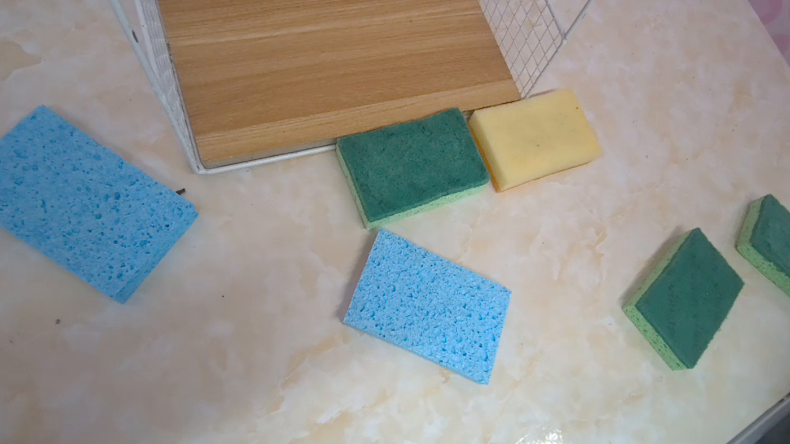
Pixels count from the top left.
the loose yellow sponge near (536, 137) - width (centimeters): 7.3
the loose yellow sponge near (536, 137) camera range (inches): 13.8
